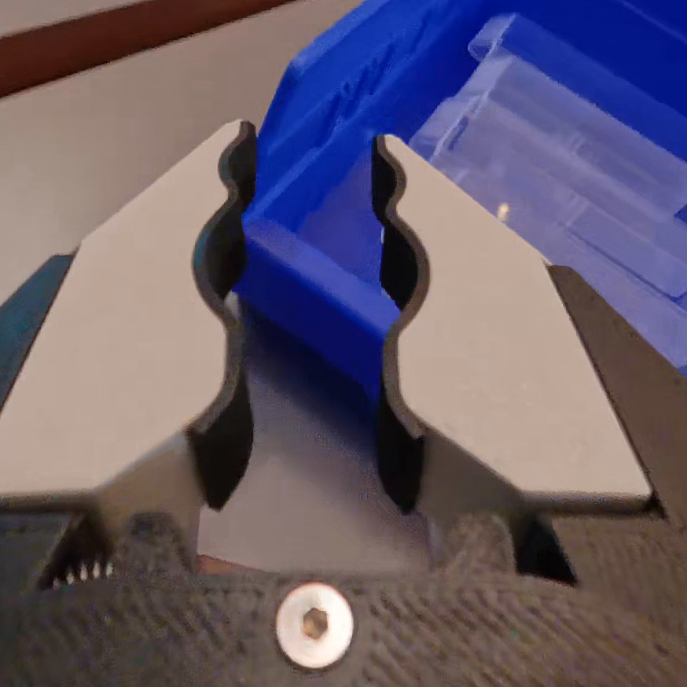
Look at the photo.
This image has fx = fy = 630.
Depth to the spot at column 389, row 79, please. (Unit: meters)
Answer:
0.252
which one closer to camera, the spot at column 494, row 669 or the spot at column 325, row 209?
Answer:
spot at column 494, row 669
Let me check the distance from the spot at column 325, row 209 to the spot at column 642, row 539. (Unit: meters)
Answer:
0.217
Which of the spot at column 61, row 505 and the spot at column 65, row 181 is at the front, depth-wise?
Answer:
spot at column 61, row 505
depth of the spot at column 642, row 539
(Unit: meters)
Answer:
0.067
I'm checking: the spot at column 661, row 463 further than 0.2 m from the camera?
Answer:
No.
